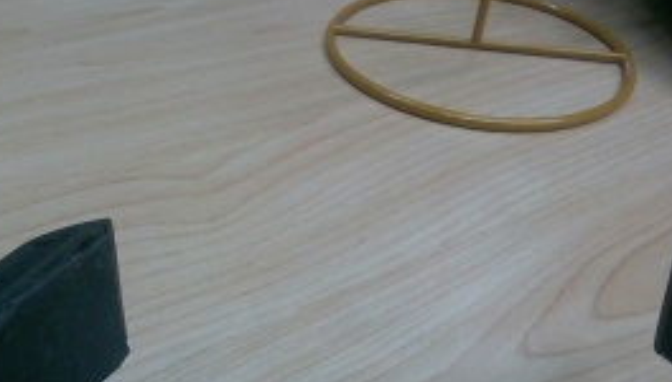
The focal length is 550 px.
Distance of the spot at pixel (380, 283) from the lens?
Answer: 6.7in
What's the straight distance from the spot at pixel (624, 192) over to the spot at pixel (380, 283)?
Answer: 4.2in
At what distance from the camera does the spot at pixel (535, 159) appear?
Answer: 8.8in
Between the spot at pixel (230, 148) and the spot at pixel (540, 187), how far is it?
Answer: 4.8in
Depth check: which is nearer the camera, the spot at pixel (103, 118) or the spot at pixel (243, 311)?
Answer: The spot at pixel (243, 311)
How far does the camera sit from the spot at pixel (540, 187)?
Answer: 8.3in
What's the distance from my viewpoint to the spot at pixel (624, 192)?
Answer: 8.3in
